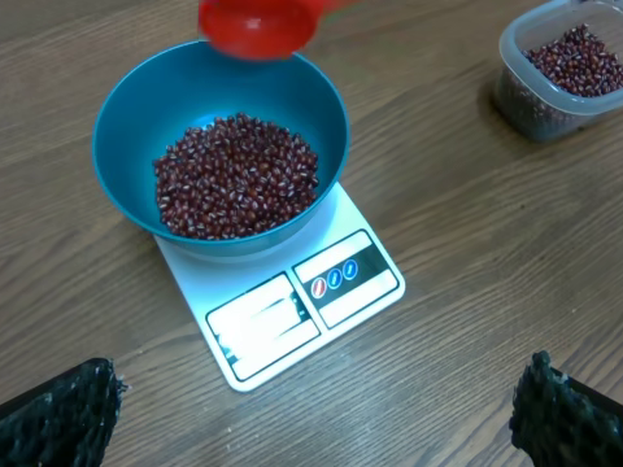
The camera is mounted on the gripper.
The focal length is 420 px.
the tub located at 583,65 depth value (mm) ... 417
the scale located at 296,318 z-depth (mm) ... 312
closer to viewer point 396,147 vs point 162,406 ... point 162,406
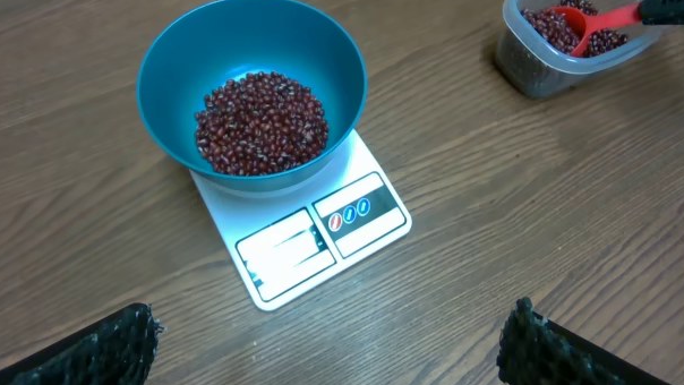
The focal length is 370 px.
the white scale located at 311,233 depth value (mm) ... 313
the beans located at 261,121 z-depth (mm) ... 313
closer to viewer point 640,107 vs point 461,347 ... point 461,347
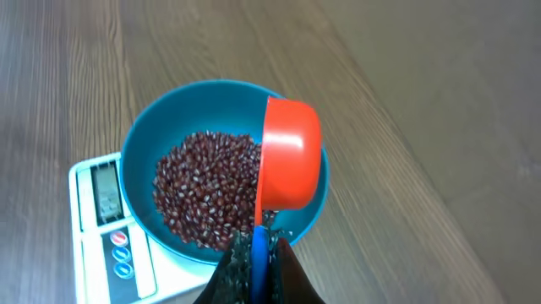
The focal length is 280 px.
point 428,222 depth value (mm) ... 356
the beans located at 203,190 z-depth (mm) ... 250
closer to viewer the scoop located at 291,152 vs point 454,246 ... scoop located at 291,152
